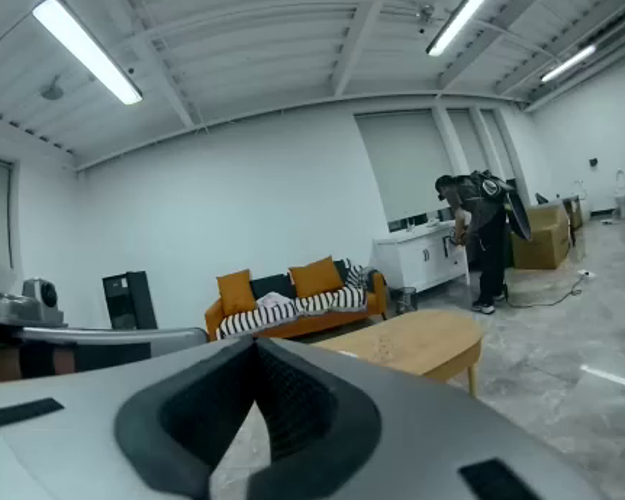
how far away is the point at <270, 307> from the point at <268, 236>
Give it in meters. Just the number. 0.833
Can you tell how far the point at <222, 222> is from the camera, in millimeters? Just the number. 2402
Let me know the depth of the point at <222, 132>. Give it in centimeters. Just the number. 237.4
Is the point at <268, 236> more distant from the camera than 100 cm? Yes
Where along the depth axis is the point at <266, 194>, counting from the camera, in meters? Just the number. 2.509
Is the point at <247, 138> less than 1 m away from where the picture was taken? No
